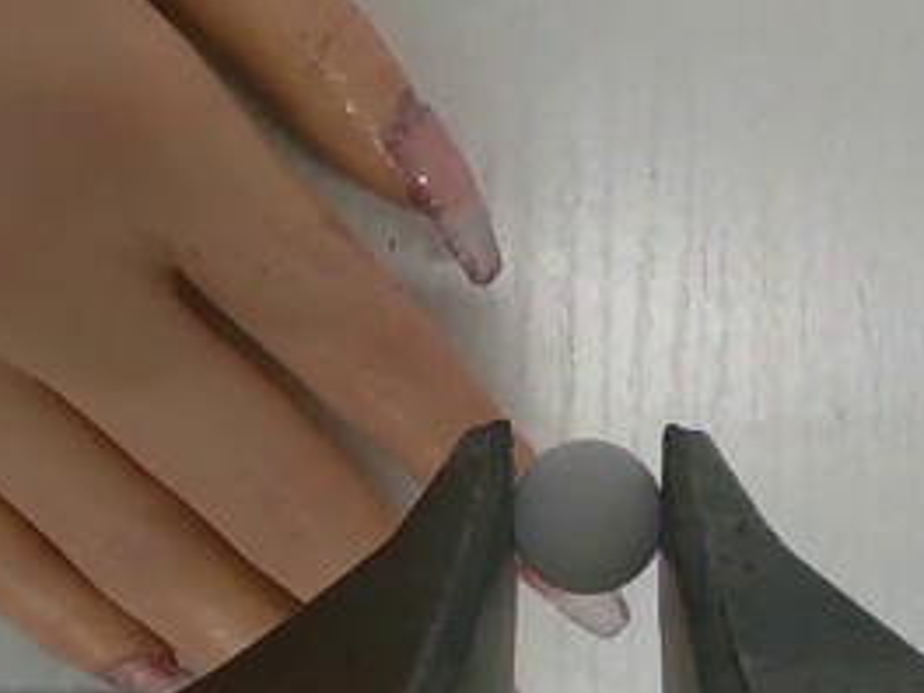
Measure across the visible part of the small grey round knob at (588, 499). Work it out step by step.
Actual size ≈ 1.4 cm
Edge pixels: (588, 442), (588, 593)
Size in the image = 593 − 442 = 151 px
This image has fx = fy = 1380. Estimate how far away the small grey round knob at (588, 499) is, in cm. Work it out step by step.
Depth = focal length × actual size ÷ size in the image = 1380 × 1.4 ÷ 151 = 12.8 cm
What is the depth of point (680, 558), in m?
0.109
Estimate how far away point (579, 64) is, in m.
0.197
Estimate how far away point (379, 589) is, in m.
0.100
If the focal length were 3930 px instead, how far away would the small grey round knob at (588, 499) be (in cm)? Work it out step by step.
Depth = focal length × actual size ÷ size in the image = 3930 × 1.4 ÷ 151 = 36.4 cm
